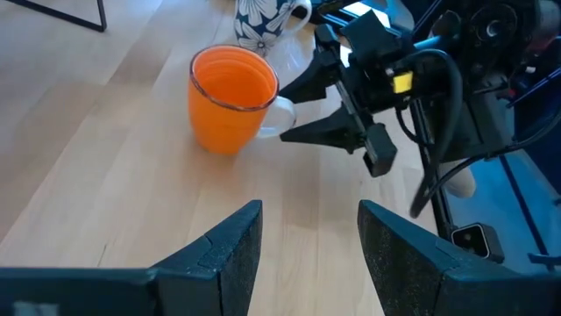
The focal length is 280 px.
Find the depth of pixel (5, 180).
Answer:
25.5 centimeters
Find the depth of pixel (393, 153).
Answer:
25.7 centimeters
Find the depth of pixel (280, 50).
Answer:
50.3 centimeters
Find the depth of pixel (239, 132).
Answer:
29.2 centimeters
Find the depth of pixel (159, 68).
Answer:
38.6 centimeters
